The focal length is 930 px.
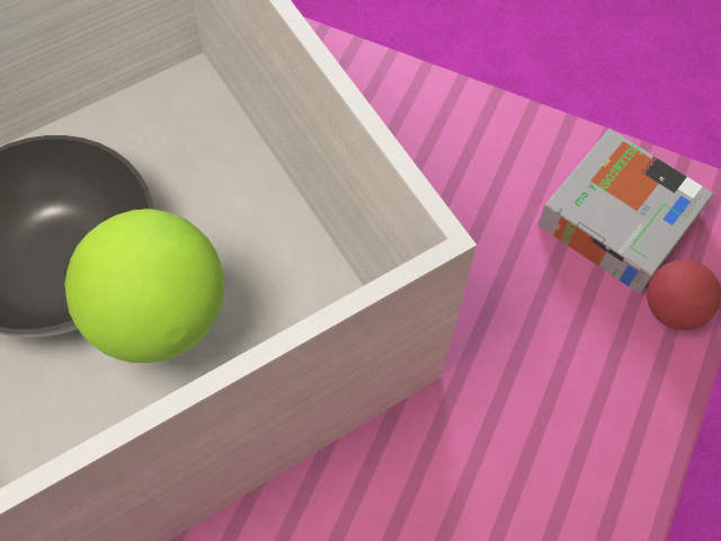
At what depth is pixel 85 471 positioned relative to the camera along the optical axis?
36.8 centimetres

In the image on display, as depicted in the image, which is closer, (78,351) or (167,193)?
(78,351)

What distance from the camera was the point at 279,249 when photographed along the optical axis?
59.5 centimetres

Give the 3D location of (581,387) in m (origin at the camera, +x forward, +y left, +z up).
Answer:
(0.560, -0.133, -0.070)

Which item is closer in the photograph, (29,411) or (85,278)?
(85,278)

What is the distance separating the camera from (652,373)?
0.564 meters

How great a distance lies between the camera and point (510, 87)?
5.628 feet

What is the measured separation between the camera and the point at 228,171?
0.620 m

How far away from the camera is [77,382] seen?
1.817 ft

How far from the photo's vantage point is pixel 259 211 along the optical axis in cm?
60.7

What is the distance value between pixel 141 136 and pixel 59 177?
2.60 inches

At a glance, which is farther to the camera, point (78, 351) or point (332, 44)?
point (332, 44)

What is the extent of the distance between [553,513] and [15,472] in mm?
307

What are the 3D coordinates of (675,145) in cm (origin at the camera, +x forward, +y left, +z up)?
(166.3, -56.3, 22.2)

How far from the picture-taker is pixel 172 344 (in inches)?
18.81

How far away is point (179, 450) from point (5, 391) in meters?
0.193

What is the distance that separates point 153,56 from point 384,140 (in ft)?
0.891
